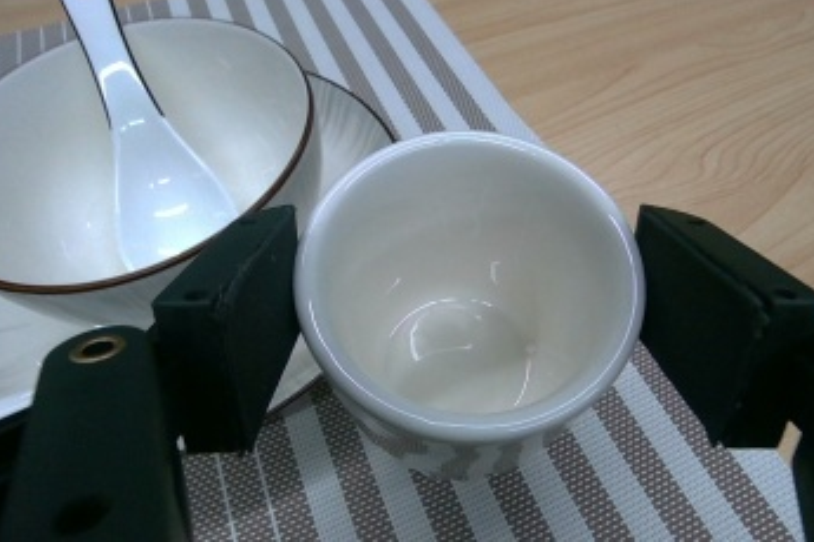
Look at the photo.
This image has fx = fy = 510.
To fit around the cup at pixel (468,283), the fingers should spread 0.06 metres.
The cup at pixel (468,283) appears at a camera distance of 0.14 metres.
